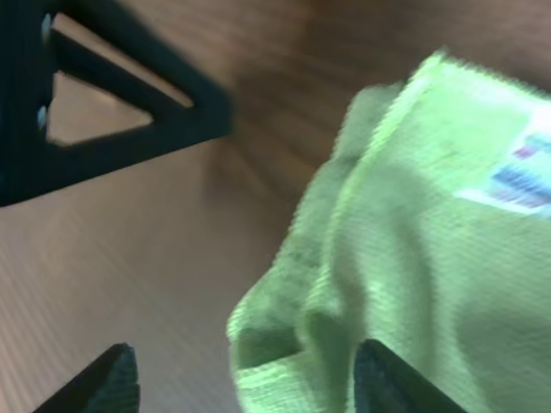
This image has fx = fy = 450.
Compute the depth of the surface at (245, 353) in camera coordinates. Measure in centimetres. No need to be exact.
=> 13 centimetres
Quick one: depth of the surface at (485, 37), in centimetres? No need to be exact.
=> 18 centimetres
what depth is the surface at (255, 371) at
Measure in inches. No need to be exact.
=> 5 inches
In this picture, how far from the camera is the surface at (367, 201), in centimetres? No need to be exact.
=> 14 centimetres
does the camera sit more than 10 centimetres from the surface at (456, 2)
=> yes
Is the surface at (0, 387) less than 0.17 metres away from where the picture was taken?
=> no
